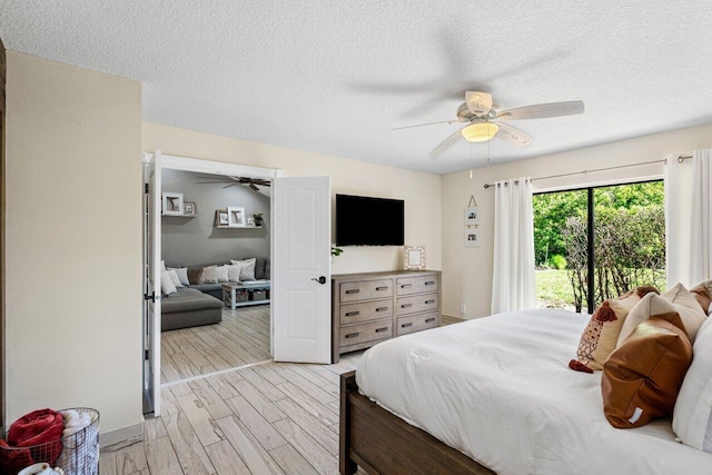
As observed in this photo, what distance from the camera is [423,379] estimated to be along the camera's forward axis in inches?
64.0

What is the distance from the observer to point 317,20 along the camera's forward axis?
1.71m

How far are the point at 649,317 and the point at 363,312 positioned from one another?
9.65 ft

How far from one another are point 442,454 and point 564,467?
494 mm

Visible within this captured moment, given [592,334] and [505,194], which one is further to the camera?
[505,194]

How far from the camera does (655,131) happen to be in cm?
338

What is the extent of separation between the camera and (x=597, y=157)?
391 cm

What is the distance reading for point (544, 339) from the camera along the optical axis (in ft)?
6.80

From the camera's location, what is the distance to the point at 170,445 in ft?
7.28

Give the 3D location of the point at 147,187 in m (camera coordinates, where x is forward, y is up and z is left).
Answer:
(2.85, 0.43, 1.78)

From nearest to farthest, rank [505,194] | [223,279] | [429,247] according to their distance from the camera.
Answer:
1. [505,194]
2. [429,247]
3. [223,279]

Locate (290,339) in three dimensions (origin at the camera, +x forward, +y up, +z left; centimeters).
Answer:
(376, -115, 73)

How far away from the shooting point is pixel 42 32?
1.82 metres

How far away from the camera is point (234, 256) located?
7965 millimetres

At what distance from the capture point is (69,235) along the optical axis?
2.10 m

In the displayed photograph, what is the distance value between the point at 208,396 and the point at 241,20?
2.87 meters

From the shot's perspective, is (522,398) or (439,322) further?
(439,322)

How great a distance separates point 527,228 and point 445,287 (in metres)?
1.72

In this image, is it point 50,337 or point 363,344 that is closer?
point 50,337

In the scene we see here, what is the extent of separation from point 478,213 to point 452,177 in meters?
0.81

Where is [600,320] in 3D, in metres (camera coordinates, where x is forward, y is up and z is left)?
(1.68, -0.42, -1.23)

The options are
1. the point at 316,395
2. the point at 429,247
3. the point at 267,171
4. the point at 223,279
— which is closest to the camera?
the point at 316,395

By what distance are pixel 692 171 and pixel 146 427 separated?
203 inches
